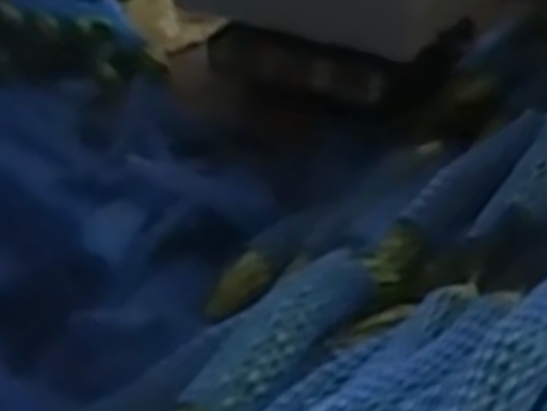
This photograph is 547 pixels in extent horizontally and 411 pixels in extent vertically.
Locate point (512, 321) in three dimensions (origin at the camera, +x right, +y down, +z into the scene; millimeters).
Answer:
(161, 78, 759)

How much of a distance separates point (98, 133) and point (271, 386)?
0.63m

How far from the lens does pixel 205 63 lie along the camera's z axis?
1.75 metres

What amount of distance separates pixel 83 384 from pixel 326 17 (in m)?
0.68

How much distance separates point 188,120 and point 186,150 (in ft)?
0.12

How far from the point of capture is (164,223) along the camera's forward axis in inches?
46.69

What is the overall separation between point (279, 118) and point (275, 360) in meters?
0.72

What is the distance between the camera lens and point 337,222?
124.4cm

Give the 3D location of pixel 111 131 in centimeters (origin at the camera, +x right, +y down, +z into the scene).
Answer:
(-19.5, -8.9, 142.5)

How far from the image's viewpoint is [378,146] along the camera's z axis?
1.50 m

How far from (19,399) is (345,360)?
326 millimetres

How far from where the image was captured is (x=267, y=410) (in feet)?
2.80

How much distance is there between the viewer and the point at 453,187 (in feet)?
3.60

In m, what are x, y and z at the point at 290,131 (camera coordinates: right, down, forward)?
(0.023, -0.100, 1.563)

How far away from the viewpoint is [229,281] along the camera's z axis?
120.8 centimetres

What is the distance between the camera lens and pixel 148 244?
1161mm

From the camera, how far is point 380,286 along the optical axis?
1052mm
